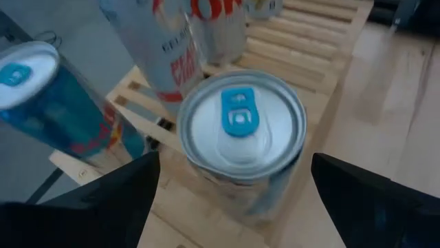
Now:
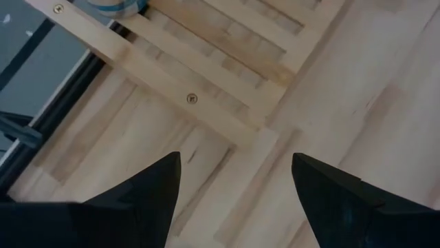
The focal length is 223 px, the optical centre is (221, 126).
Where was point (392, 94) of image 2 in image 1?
hidden
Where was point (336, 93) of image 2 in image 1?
hidden
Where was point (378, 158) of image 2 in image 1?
out of view
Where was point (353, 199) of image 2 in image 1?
on the gripper
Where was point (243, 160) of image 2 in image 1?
out of view
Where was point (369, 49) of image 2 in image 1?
[360, 159]
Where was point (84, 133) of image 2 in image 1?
out of view
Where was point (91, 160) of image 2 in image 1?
out of view
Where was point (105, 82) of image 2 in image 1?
hidden
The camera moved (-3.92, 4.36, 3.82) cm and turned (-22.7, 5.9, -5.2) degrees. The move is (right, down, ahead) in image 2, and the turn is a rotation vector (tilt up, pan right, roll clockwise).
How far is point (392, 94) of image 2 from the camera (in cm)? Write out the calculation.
In image 1: hidden, so can't triangulate
Depth by eye ≈ 33.4 cm
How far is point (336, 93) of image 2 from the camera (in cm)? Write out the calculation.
In image 1: hidden, so can't triangulate
Depth by eye ≈ 33.6 cm
